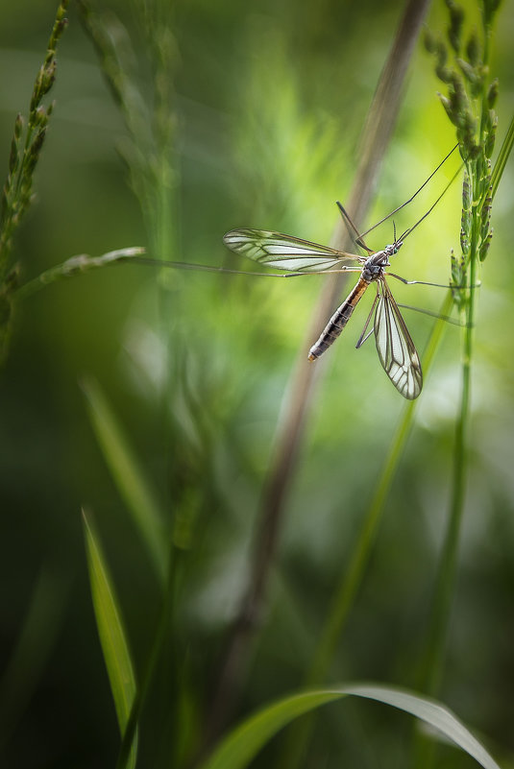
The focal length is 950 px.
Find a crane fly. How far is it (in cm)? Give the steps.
Pixel: (369, 270)
Endpoints: (232, 229), (421, 370)
Apparent span = √((421 − 232)² + (370 − 229)²) = 236 px
Actual span ≈ 3.3 cm
Distance from the camera = focal length × actual span ÷ apparent span = 950 × 3.3 ÷ 236 = 13.3 cm
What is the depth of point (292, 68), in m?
0.192
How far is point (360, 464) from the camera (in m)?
0.207
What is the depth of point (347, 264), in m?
0.139
